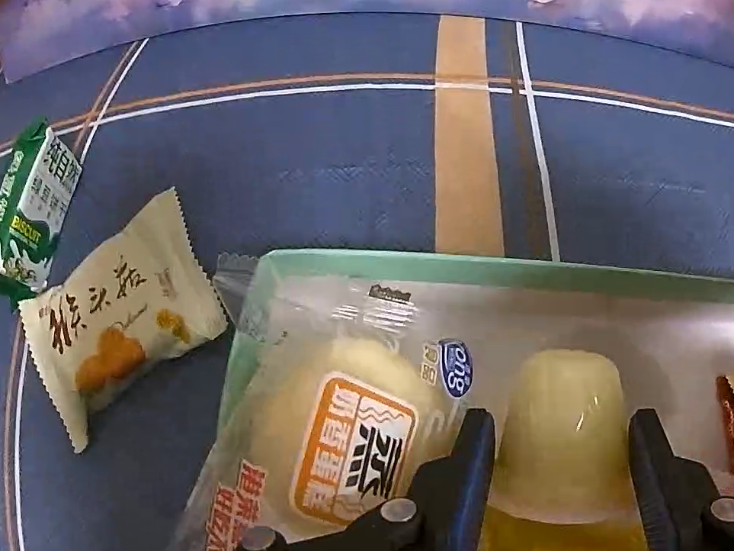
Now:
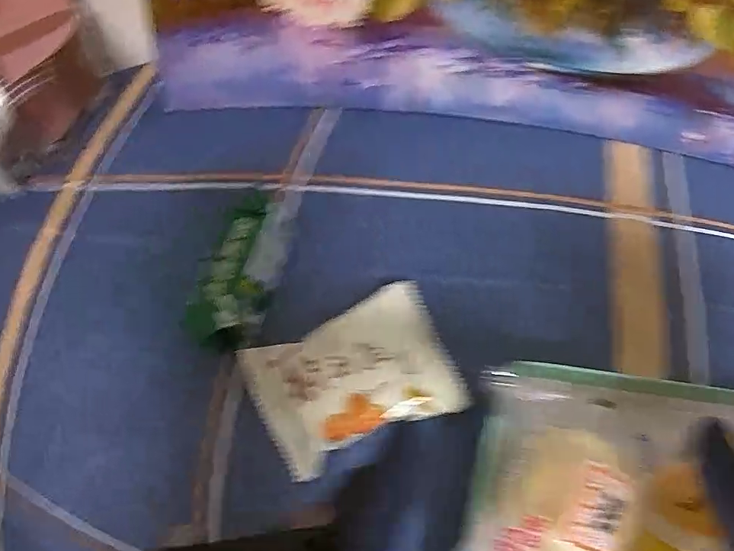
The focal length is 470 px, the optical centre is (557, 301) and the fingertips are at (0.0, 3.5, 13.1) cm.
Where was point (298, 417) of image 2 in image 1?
[61, 369]
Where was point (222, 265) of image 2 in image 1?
out of view
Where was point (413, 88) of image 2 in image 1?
out of view
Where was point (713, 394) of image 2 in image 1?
[559, 274]
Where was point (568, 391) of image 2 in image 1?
[338, 283]
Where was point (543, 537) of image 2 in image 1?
[261, 503]
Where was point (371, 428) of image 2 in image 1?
[132, 372]
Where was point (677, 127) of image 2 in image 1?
out of view
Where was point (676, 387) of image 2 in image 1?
[499, 266]
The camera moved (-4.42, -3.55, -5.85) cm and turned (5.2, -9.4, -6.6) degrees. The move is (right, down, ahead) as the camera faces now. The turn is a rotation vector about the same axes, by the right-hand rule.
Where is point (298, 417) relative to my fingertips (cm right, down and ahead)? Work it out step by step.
Match in image 1: (61, 369)
Lens distortion: too large to triangulate
Depth ≈ 17.3 cm
Right of the camera ≈ -11.0 cm
Down from the camera ≈ 4.9 cm
Offset = (right, down, depth) − fingertips = (-11.0, 4.9, 17.3) − (0.0, 3.5, 13.1) = (-11.0, 1.4, 4.2) cm
Is that point where the fingertips would close? no
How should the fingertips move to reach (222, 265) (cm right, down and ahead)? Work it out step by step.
Match in image 1: out of view, so can't triangulate
Depth ≈ 16.7 cm
Right of the camera ≈ -14.7 cm
Down from the camera ≈ -1.6 cm
Offset = (right, down, depth) − fingertips = (-14.7, -1.6, 16.7) − (0.0, 3.5, 13.1) = (-14.7, -5.1, 3.6) cm
Is that point where the fingertips would close? no
